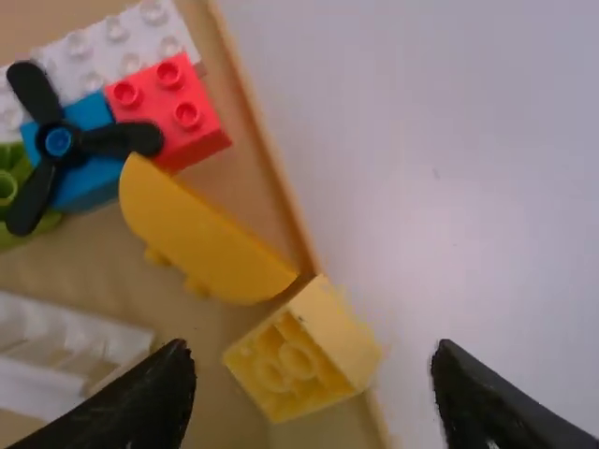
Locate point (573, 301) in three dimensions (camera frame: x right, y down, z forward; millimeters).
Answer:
(102, 28, 139)

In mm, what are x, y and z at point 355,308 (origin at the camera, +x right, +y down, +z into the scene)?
(18, 31, 142)

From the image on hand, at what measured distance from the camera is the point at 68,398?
13.9 cm

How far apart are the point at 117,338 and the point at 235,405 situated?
5.3 cm

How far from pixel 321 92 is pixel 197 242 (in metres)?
0.079

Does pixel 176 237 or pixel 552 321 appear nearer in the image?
pixel 176 237

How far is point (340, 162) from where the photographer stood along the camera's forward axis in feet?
0.476

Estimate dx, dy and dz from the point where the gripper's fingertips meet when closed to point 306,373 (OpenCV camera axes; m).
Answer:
(-0.001, 0.012, 0.021)

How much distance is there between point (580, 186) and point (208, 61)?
0.156 metres

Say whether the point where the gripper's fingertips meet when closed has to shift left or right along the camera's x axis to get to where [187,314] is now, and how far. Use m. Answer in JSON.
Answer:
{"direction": "left", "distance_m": 0.047}

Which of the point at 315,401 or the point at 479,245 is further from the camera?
the point at 479,245

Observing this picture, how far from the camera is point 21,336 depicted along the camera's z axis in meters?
0.143

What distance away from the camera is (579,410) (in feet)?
0.447

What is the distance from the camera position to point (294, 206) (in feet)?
0.430

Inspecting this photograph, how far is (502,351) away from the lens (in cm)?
13.9

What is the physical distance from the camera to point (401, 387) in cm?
13.9

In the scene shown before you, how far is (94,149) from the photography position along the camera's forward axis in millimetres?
121

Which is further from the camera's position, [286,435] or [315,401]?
[286,435]

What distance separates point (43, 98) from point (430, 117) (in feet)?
0.464

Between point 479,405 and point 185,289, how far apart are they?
0.109 m

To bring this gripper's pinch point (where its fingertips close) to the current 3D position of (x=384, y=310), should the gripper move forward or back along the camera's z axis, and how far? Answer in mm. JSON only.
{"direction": "forward", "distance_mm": 46}

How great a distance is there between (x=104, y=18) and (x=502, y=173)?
0.572 ft

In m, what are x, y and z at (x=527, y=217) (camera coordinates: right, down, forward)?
(0.086, -0.004, 0.141)

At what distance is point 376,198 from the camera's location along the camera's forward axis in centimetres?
14.4

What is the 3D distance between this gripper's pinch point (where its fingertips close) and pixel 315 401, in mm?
31
